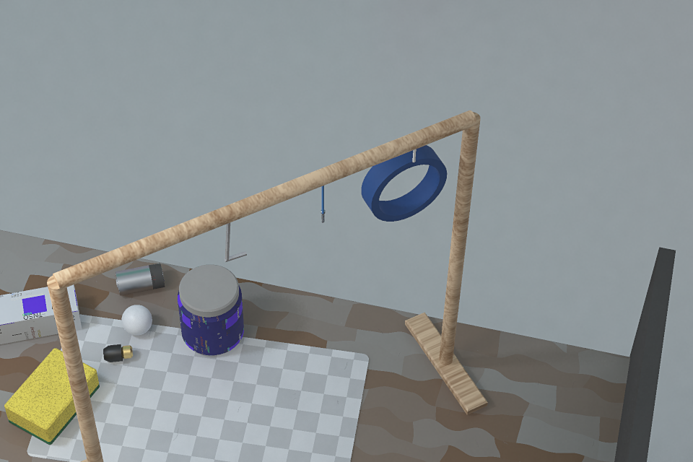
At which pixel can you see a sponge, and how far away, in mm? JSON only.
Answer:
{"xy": [47, 398], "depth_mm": 1931}

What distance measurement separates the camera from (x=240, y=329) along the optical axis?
6.612 feet

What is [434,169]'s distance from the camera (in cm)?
171.0

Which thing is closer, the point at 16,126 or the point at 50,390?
the point at 50,390

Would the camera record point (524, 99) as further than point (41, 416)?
Yes

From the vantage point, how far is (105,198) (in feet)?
10.875

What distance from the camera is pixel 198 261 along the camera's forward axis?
320.9 cm

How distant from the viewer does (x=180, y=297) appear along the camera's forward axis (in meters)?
1.966

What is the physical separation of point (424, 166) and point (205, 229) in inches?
73.23

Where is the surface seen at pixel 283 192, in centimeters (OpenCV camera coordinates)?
(-6.4, -3.9, 157.9)

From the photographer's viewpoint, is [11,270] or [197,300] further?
[11,270]

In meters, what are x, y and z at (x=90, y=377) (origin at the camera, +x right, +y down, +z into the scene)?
(-0.322, 0.185, 1.954)

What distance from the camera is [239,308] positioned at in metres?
1.980

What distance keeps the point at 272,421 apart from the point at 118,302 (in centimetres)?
28.2

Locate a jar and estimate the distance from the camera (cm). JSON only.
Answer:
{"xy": [211, 310], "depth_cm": 194.7}

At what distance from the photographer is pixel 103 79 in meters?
3.537

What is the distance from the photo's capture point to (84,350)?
79.72 inches

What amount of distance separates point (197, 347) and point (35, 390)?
0.698 feet

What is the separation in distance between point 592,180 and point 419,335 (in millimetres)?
1421
